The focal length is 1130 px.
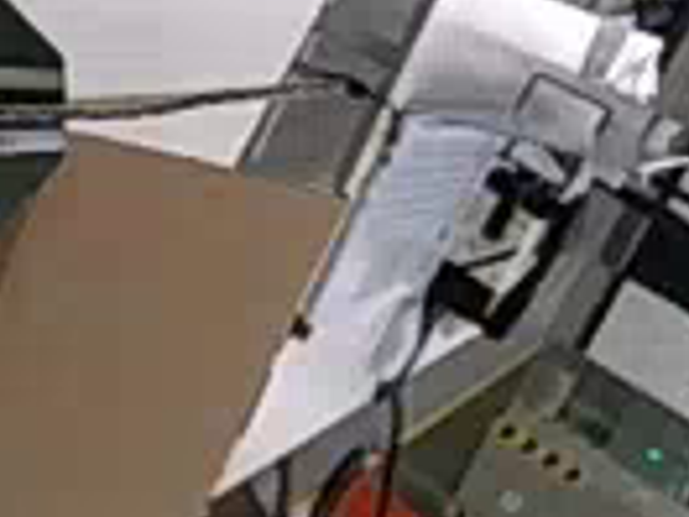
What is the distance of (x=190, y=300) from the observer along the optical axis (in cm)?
30.5

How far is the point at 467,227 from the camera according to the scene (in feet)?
4.706

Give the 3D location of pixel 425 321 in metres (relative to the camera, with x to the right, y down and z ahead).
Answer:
(0.113, 0.081, 1.533)

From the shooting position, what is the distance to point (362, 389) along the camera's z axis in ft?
4.961

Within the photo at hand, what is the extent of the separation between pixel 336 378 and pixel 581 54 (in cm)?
57.4

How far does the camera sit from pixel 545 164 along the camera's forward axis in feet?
4.705

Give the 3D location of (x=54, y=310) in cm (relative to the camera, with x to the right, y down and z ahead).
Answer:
(-6.6, 1.1, 28.0)

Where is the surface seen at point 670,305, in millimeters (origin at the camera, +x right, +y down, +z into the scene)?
(2896, 424, 9832)

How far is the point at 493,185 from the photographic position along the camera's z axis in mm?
1407

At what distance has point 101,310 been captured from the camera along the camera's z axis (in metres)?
0.289

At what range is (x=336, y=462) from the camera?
200.38 inches

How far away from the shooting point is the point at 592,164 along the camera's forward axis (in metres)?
1.394

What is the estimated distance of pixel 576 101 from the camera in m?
1.396
